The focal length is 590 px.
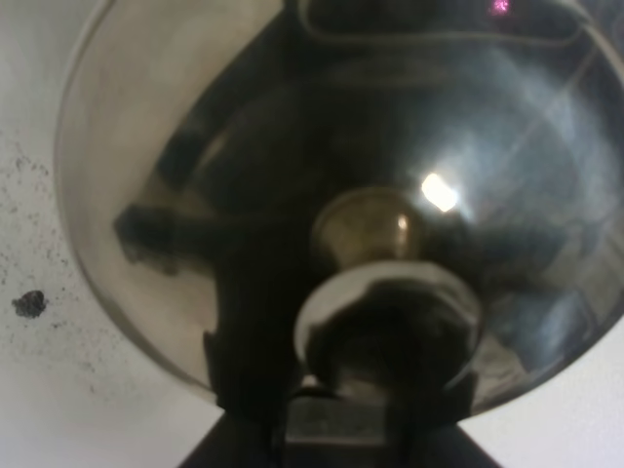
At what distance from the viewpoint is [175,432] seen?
0.676ft

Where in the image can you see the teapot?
(245,195)

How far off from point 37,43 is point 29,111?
0.059ft

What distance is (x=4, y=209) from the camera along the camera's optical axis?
0.167 meters

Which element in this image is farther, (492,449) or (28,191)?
(492,449)

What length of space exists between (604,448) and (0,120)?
8.73 inches

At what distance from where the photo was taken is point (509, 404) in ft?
0.674

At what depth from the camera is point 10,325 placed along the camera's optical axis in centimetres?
18.5

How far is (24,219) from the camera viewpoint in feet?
0.554

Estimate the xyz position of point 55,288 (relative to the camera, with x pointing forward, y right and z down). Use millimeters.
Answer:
(179, -79, 15)

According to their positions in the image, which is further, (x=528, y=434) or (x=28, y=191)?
(x=528, y=434)

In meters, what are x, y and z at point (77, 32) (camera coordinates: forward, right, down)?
(0.146, -0.059, -0.050)

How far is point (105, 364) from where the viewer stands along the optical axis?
192 millimetres

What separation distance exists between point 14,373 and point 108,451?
43 millimetres

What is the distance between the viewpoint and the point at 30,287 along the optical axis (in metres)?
0.179

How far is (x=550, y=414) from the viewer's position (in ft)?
0.680
